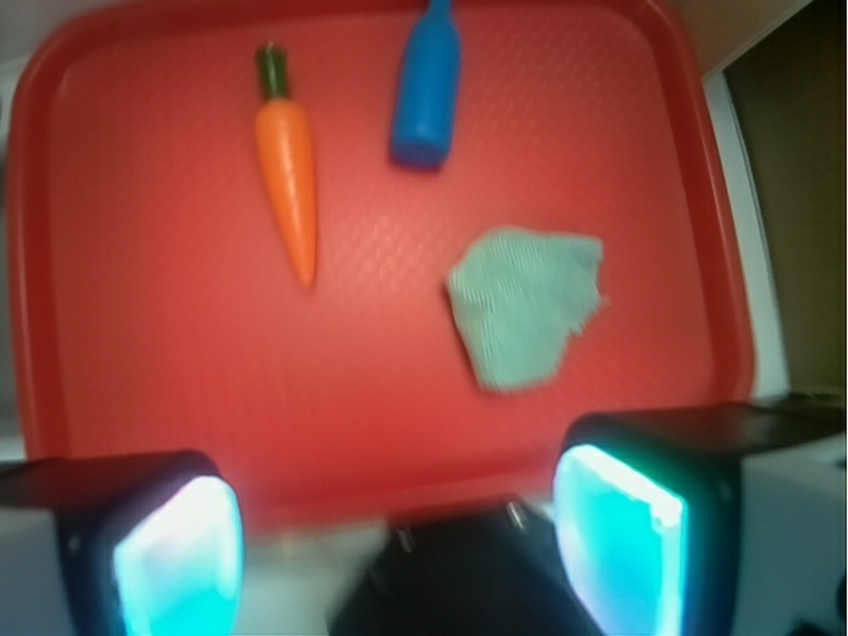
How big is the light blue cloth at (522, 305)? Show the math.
Actual size ≈ 9.4 cm
Opposite edges: (518, 390), (526, 231)
Apparent size = √((526 - 518)² + (390 - 231)²) = 159 px
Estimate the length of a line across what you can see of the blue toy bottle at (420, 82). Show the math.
Actual size ≈ 3.2 cm
Opposite edges: (400, 80), (457, 86)
Apparent size = √((457 - 400)² + (86 - 80)²) = 57 px
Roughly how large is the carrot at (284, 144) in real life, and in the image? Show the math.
Actual size ≈ 14.4 cm
Opposite edges: (269, 44), (306, 286)
Apparent size = √((306 - 269)² + (286 - 44)²) = 245 px
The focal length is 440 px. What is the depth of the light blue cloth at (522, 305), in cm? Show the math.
Depth = focal length · actual size / apparent size = 440 · 9.4 / 159 = 26.0 cm
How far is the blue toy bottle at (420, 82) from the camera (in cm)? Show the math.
Depth = focal length · actual size / apparent size = 440 · 3.2 / 57 = 24.7 cm
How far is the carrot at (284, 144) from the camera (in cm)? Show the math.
Depth = focal length · actual size / apparent size = 440 · 14.4 / 245 = 25.9 cm
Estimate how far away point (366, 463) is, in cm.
25.0
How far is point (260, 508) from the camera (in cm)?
24.0
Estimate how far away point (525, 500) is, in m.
0.25
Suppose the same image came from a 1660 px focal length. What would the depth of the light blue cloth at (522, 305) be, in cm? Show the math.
Depth = focal length · actual size / apparent size = 1660 · 9.4 / 159 = 98.1 cm
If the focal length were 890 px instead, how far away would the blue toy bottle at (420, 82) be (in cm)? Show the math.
Depth = focal length · actual size / apparent size = 890 · 3.2 / 57 = 50.0 cm
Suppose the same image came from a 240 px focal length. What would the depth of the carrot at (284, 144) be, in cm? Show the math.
Depth = focal length · actual size / apparent size = 240 · 14.4 / 245 = 14.1 cm
